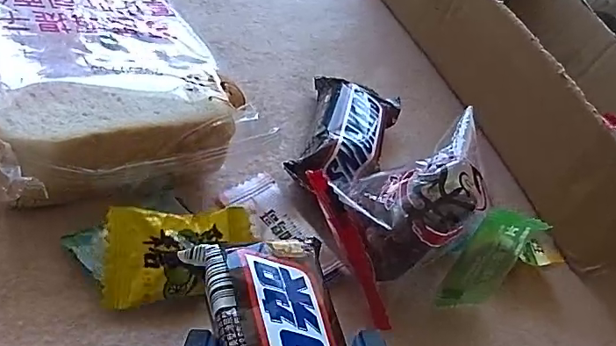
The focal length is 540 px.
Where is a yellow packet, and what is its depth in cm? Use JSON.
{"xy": [146, 271], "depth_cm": 14.3}
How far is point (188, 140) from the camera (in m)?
0.161
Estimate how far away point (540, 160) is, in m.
0.248
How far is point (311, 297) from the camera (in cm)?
12.4
